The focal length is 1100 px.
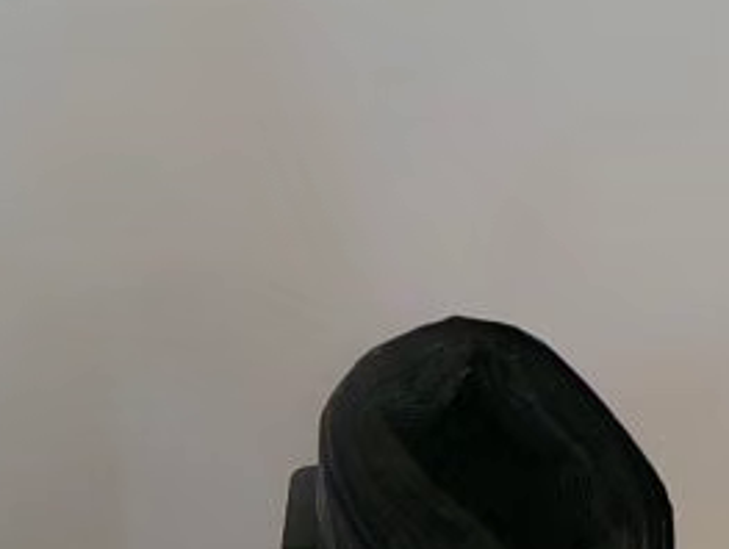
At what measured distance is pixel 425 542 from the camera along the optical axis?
0.128m

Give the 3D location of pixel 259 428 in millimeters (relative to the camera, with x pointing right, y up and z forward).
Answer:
(-23, -34, 241)

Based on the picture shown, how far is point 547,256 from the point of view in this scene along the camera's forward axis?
0.338 m

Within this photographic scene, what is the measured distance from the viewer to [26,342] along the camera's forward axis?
0.185 metres

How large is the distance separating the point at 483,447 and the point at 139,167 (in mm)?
88

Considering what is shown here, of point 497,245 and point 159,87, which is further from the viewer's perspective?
point 497,245

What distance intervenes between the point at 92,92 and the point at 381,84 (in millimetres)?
80

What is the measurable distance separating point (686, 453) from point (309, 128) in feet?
1.102

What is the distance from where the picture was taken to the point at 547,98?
0.308m

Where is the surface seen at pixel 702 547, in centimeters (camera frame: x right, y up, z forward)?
(18.5, -14.9, 57.4)

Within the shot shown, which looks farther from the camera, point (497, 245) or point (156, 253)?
point (497, 245)

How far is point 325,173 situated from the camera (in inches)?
9.45

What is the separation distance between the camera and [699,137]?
40.5cm

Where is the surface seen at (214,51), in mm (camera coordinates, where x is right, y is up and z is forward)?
(-27, 40, 207)

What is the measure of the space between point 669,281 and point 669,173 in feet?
0.159

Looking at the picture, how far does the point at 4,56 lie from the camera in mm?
172

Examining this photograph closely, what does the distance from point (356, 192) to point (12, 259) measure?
0.300 ft

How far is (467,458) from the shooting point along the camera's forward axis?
0.142 metres

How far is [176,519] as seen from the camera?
0.731 ft

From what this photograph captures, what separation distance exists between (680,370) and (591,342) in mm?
108
